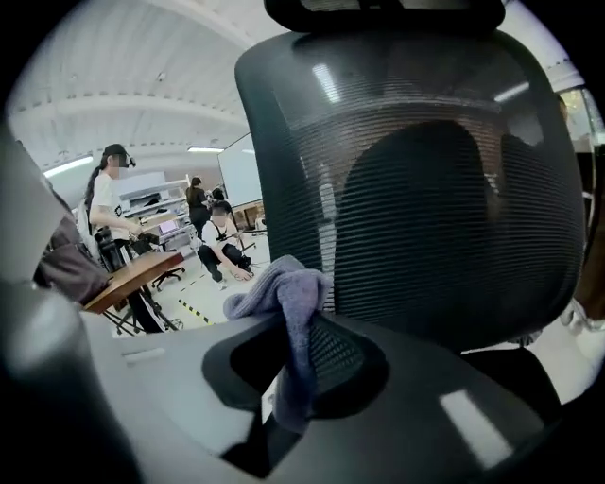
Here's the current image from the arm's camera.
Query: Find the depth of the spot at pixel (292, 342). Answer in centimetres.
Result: Around 8.9cm
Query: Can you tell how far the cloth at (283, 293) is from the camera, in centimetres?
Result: Around 9.4cm
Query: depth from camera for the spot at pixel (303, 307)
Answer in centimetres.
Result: Around 9.2cm
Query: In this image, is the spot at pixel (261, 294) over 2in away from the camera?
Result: Yes
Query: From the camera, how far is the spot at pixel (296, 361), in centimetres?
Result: Around 8.7cm
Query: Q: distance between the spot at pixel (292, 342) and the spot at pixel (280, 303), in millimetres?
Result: Around 30mm
